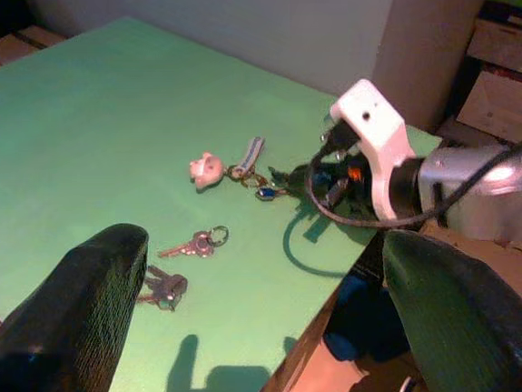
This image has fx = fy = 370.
The pink figure charm is roughly 3.6 cm across.
From the look of it, the pink figure charm is 38.8 cm from the camera.
